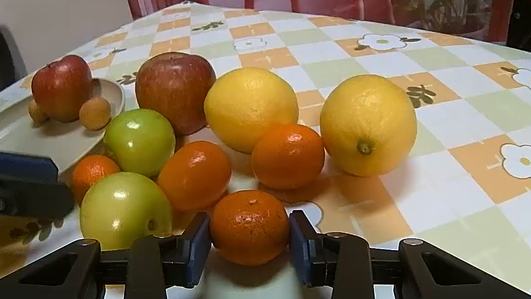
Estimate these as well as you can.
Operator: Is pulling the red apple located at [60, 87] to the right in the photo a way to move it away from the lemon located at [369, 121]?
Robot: No.
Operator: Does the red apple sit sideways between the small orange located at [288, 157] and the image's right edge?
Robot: No.
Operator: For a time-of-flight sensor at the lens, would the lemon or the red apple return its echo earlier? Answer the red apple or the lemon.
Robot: The lemon.
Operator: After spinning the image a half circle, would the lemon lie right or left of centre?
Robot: Left.
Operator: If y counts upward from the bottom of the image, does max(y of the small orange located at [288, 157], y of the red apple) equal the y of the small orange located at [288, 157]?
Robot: No.
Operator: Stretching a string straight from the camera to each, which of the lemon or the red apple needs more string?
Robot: The red apple.
